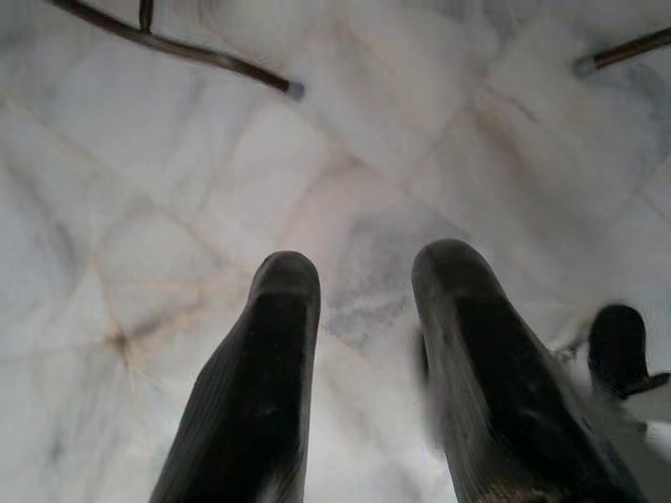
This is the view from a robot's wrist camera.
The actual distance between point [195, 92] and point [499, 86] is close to 48.5 cm.
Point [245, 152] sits 68.3 cm from the camera.
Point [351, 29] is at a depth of 67.1 cm.
